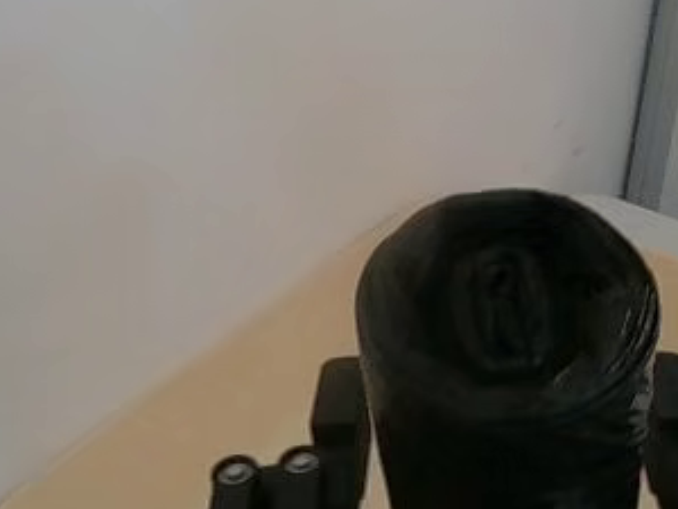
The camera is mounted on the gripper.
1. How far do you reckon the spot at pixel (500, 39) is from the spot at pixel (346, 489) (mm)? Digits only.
434
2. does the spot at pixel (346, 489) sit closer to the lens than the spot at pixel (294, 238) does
yes
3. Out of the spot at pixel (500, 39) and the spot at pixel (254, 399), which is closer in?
spot at pixel (254, 399)
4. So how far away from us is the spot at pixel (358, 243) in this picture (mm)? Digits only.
500
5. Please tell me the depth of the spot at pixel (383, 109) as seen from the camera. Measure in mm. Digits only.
472
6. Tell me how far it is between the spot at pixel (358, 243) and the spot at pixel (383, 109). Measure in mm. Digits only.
76
